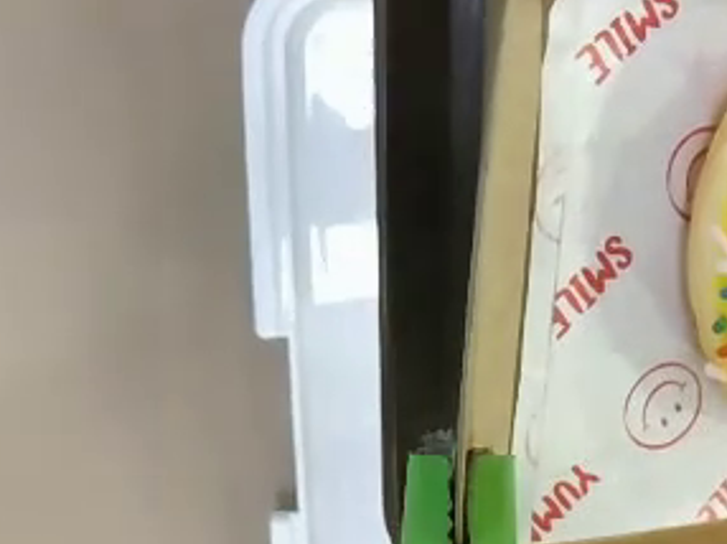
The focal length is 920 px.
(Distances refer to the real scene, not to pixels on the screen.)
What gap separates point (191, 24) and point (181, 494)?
25.1 cm

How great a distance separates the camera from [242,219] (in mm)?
454

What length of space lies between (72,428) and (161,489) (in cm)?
6.0

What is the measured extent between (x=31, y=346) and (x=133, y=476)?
0.091 metres

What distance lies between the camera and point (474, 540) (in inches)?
4.76

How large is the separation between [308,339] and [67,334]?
0.432 ft

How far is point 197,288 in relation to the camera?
464mm

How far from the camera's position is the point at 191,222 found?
45.6cm

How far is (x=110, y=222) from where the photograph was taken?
0.458m

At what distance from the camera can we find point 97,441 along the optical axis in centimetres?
48.9

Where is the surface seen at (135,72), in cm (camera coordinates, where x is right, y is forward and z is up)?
(-11.2, 43.9, 9.8)

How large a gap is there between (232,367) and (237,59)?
15.6 cm

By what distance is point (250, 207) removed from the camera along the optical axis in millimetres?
426

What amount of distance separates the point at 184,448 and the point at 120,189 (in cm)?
14.3

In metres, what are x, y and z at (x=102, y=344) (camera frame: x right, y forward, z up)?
(-0.138, 0.474, -0.038)

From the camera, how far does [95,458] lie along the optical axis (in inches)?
19.35

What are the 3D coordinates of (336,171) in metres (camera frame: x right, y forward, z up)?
(-0.013, 0.438, 0.048)

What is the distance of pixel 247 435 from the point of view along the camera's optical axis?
483 millimetres
